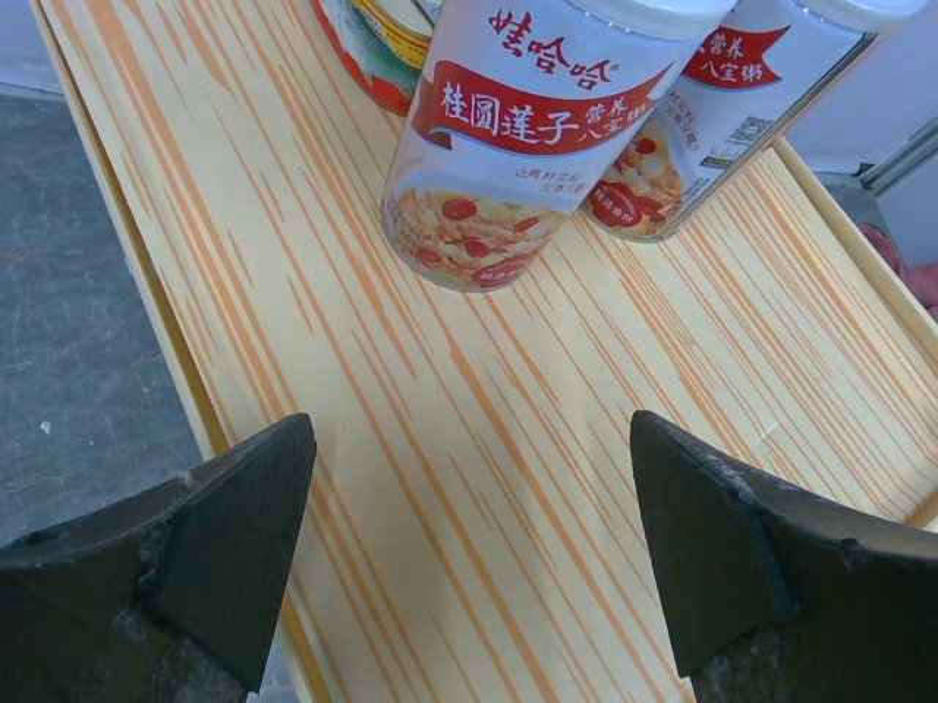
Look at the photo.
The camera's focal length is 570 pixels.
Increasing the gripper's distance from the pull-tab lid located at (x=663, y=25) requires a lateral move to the left.
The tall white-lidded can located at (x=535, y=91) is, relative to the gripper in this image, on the right.
